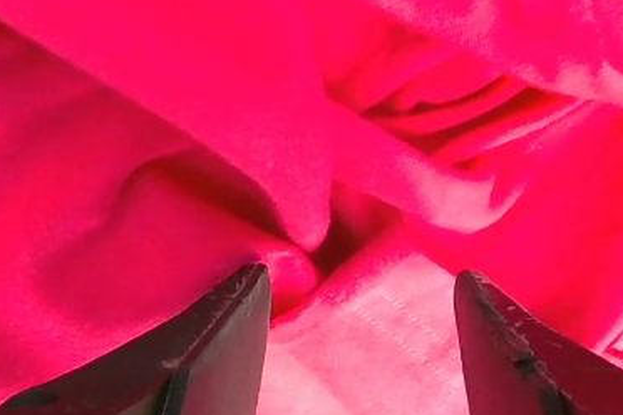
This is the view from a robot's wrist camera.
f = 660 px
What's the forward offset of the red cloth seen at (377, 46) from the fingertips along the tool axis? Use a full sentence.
Moving straight along its axis, the tool tip reaches the level of the red cloth after 3.2cm.

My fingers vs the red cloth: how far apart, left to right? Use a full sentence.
The TCP must translate sideways to align with the red cloth, by 0.3cm right.

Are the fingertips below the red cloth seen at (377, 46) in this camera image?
Yes.

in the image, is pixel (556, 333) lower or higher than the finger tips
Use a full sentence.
In the image, pixel (556, 333) appears lower than the finger tips.

